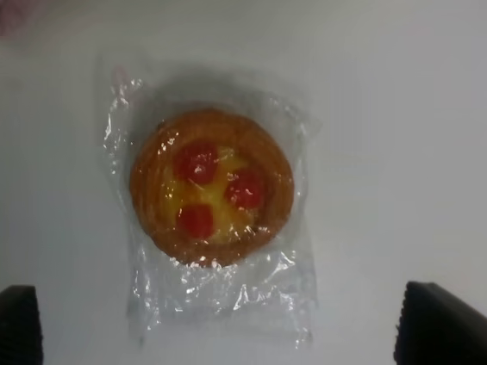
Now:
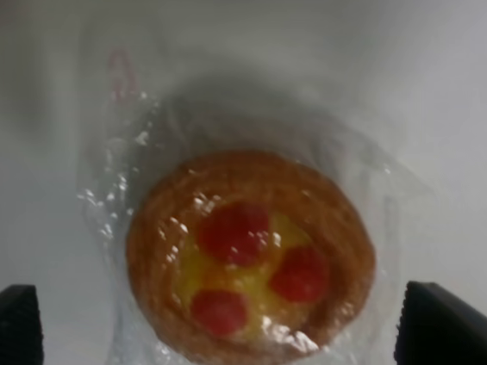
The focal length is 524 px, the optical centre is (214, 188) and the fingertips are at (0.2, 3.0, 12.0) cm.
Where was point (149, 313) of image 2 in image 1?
[148, 229]
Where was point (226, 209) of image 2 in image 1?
[188, 145]
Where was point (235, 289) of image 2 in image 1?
[203, 202]
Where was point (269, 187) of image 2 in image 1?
[214, 127]
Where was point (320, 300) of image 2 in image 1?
[260, 205]
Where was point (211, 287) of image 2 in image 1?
[186, 204]
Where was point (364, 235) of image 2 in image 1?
[279, 153]
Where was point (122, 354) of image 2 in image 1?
[138, 268]
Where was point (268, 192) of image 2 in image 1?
[214, 131]
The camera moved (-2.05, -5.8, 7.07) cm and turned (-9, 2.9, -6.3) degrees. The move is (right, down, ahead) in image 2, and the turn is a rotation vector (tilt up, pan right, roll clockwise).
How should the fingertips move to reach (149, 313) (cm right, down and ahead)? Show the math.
Match in image 1: (148, 229)
Lens distortion: small
Corrected for the turn = (148, 229) rotated by (9, -2.9, 6.3) degrees = (121, 138)
Disparity in y = 138 − 313 = -175 px
Pixels from centre = 138 − 188 = -50 px
Depth = (focal length × move down − pixels from centre × move ahead) / disparity = (524 × (-5.8) − (-50) × 7.07) / (-175) = (-3039.2 − (-353.5)) / (-175) = -2685.7 / (-175) = 15.3 cm
Right of the camera = (x − centre x) × depth / focal length = (149 − 214) × 15.3 / 524 = -1.9 cm
Down from the camera = (y − centre y) × depth / focal length = (313 − 188) × 15.3 / 524 = 3.6 cm
From the fingertips = (right, down, depth) − fingertips = (-1.9, 3.6, 15.3) − (0.2, 3.0, 12.0) = (-2.1, 0.6, 3.3) cm
If I closed now, would that point be between the fingertips? no
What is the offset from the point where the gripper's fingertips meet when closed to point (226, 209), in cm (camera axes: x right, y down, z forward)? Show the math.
Match in image 1: (188, 145)
Lens distortion: small
Corrected for the turn = (188, 145) rotated by (9, -2.9, 6.3) degrees = (170, 56)
Disparity in y = 56 − 209 = -153 px
Pixels from centre = 56 − 188 = -132 px
Depth = (focal length × move down − pixels from centre × move ahead) / disparity = (524 × (-5.8) − (-132) × 7.07) / (-153) = (-3039.2 − (-933.24)) / (-153) = -2105.96 / (-153) = 13.8 cm
Right of the camera = (x − centre x) × depth / focal length = (226 − 214) × 13.8 / 524 = 0.3 cm
Down from the camera = (y − centre y) × depth / focal length = (209 − 188) × 13.8 / 524 = 0.6 cm
From the fingertips = (right, down, depth) − fingertips = (0.3, 0.6, 13.8) − (0.2, 3.0, 12.0) = (0.1, -2.4, 1.8) cm
If I closed now, would that point be between the fingertips? no
